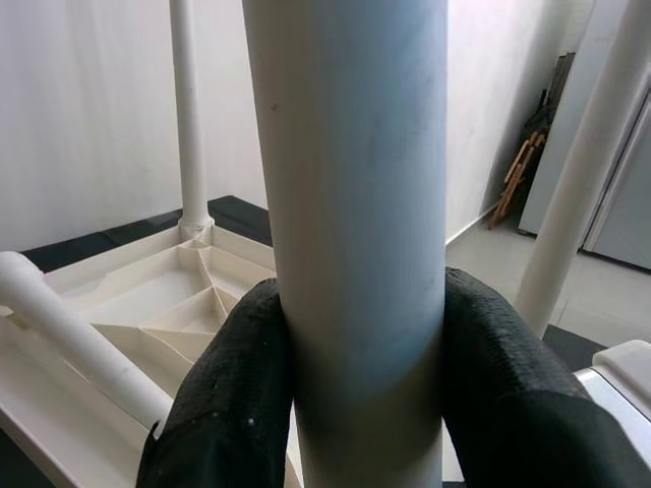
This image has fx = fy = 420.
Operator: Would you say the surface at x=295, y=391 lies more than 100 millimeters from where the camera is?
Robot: no
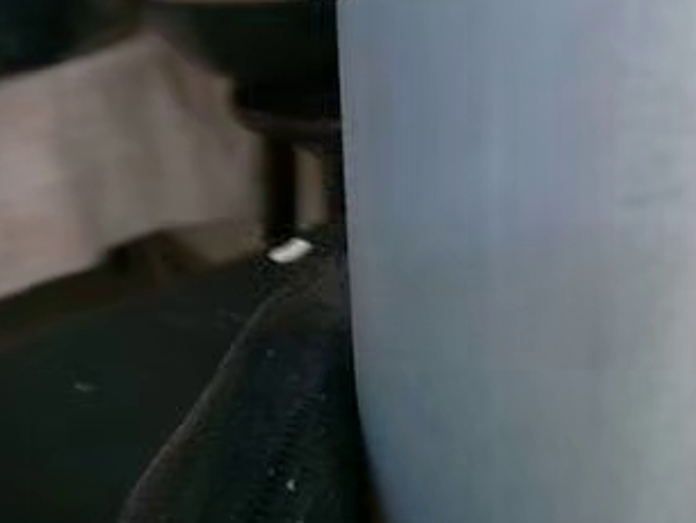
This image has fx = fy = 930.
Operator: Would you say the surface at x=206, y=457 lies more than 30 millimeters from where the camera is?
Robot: yes
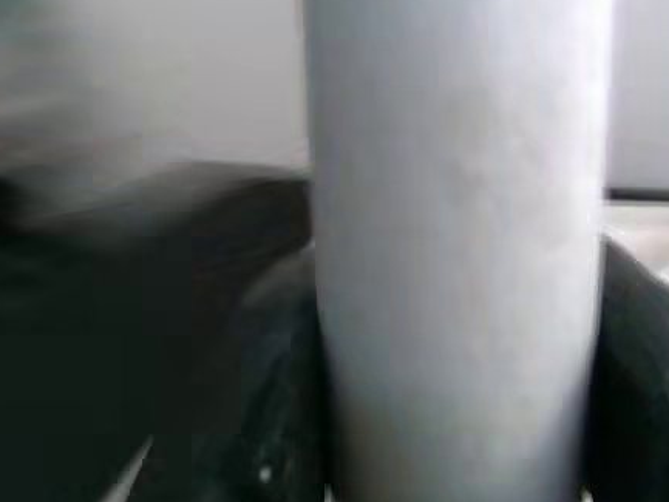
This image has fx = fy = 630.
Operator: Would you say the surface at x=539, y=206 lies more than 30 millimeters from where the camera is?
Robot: yes
